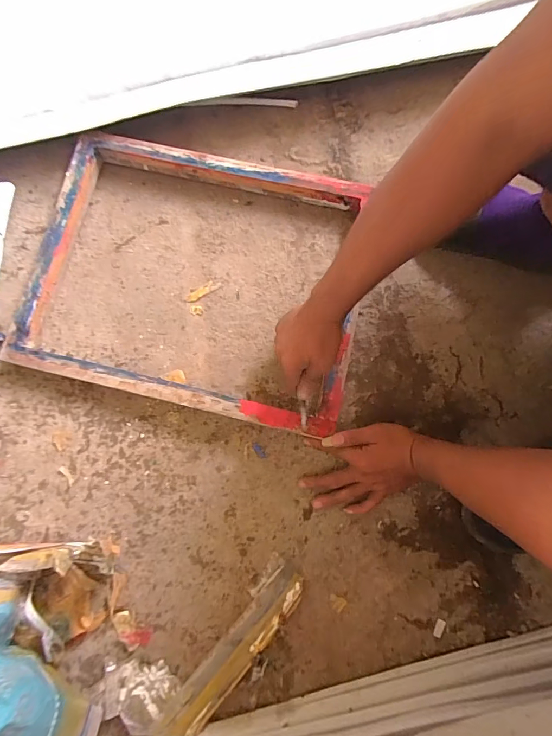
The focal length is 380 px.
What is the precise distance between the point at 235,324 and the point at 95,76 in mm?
443

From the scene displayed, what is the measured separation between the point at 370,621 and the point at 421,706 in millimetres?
95

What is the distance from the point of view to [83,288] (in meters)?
0.610

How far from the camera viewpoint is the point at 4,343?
556 mm

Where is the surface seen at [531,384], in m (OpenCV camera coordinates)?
(0.370, 0.024, 0.565)

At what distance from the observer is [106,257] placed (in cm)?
62.0

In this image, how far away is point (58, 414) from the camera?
57.0cm

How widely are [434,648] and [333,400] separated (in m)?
0.346

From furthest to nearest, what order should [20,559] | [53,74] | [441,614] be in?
[53,74] > [441,614] > [20,559]

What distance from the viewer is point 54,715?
409 millimetres

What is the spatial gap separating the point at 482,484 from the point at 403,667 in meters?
0.317

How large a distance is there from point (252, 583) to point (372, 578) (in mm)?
164

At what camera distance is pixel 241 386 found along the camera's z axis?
0.582 m

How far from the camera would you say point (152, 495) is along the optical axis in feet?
1.801

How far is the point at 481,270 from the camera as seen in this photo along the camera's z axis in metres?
0.598

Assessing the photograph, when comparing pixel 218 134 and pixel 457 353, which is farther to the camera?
pixel 218 134

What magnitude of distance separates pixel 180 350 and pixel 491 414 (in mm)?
468

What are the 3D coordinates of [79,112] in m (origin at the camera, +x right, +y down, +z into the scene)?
(-0.314, -0.408, 0.603)

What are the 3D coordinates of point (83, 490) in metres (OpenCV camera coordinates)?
(-0.279, 0.177, 0.548)

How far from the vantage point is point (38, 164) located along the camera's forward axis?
0.624m

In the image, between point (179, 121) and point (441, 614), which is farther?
point (179, 121)

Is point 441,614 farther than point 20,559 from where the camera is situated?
Yes

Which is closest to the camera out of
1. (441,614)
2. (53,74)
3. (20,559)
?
(20,559)
